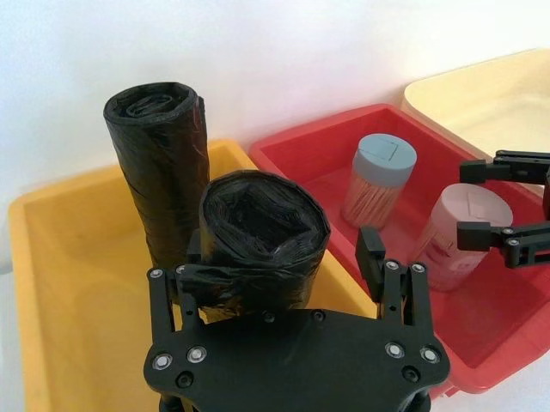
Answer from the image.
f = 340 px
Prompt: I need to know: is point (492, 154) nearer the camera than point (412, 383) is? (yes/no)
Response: No.

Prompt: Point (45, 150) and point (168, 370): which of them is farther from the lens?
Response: Point (45, 150) is the farther one.

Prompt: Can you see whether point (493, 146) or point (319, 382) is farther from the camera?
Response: Point (493, 146), it's more distant.

